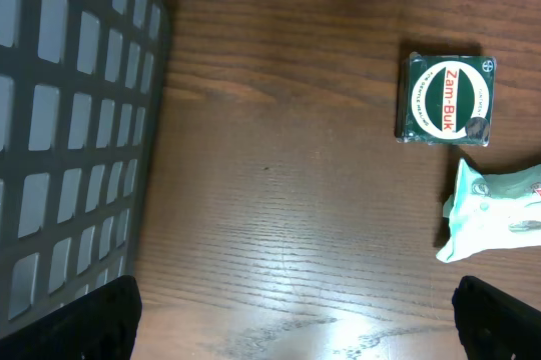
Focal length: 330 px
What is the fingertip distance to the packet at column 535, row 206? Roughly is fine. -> 21 cm
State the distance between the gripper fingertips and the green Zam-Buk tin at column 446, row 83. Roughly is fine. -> 20 cm
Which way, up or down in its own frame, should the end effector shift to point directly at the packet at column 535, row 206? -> down
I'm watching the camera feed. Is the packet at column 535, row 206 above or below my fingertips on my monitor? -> above
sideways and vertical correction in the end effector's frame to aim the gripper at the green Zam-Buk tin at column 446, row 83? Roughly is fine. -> right: 11 cm / up: 3 cm
